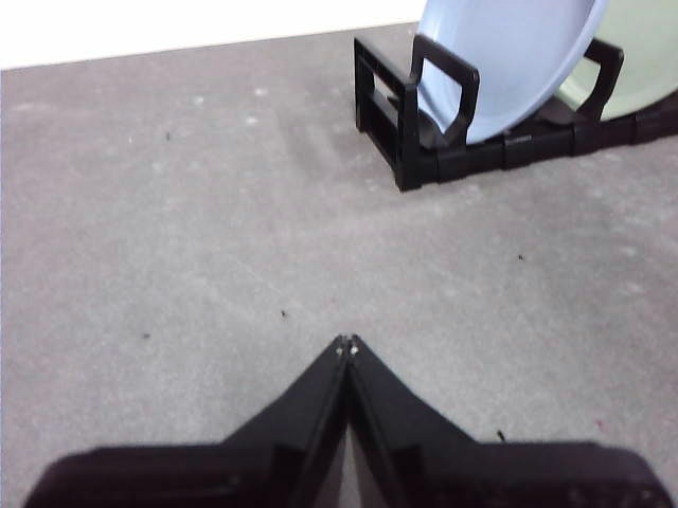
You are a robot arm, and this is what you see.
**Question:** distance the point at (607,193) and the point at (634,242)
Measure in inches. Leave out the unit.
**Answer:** 2.2

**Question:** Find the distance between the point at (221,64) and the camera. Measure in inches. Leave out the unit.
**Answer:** 23.1

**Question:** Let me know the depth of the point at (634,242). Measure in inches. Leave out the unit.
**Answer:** 11.7

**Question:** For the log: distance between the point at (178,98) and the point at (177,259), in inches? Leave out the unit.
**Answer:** 10.8

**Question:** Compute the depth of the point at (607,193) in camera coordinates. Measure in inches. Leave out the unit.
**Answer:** 13.4

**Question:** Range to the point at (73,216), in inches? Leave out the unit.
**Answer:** 13.6

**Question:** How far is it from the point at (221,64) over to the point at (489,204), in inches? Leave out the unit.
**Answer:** 16.0

